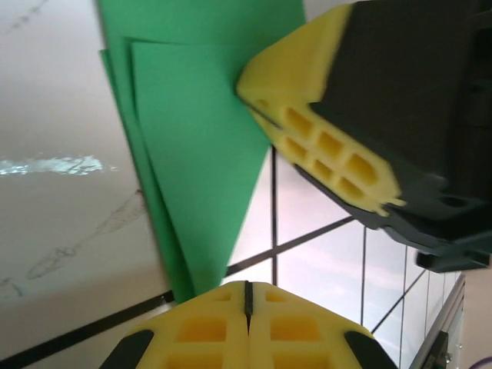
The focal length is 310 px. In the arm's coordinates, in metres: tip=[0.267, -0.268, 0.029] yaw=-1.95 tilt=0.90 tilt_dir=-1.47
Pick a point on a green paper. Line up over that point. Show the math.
Green paper: at (207, 145)
Where the gripper would land: (208, 280)
Error right in the image ≈ 0.000 m
Error up in the image ≈ 0.046 m
Image right, in the arm's axes = (cos(yaw), sin(yaw)) = (cos(-1.95), sin(-1.95)) = (-0.370, -0.929)
Image up, in the arm's axes = (-sin(yaw), cos(yaw)) = (0.929, -0.370)
Move = error right × image right + error up × image up = 0.000 × (-0.370, -0.929) + 0.046 × (0.929, -0.370) = (0.043, -0.017) m
Target = tip + move = (0.267, -0.268) + (0.043, -0.017) = (0.310, -0.285) m
Length of the move = √(0.043² + (-0.017)²) = 0.046 m
Lined up to begin with (within 0.02 m)? 0.046 ≥ 0.02, so no
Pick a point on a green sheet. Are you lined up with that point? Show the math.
Green sheet: at (255, 23)
Where the gripper would land: (208, 280)
Error right in the image ≈ 0.023 m
Error up in the image ≈ 0.093 m
Image right, in the arm's axes = (cos(yaw), sin(yaw)) = (cos(-1.95), sin(-1.95)) = (-0.370, -0.929)
Image up, in the arm's axes = (-sin(yaw), cos(yaw)) = (0.929, -0.370)
Move = error right × image right + error up × image up = 0.023 × (-0.370, -0.929) + 0.093 × (0.929, -0.370) = (0.078, -0.056) m
Target = tip + move = (0.267, -0.268) + (0.078, -0.056) = (0.345, -0.324) m
Length of the move = √(0.078² + (-0.056)²) = 0.096 m
Lined up (within 0.02 m)? 0.096 ≥ 0.02, so no
